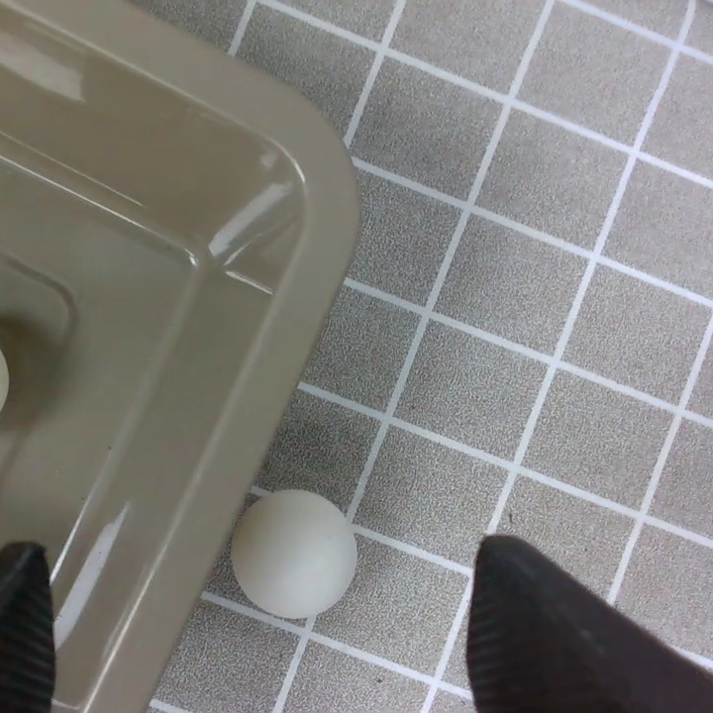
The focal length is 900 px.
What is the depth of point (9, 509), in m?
0.306
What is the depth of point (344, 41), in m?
0.311
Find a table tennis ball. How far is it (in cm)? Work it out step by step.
Pixel: (294, 551)
Opposite edges: (293, 490), (293, 618)
Size in pixels = 618 - 490 = 128 px
Real size ≈ 3.9 cm
Distance from the camera = focal length * real size / size in pixels = 900 * 3.9 / 128 = 27.4 cm
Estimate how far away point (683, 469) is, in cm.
31.5
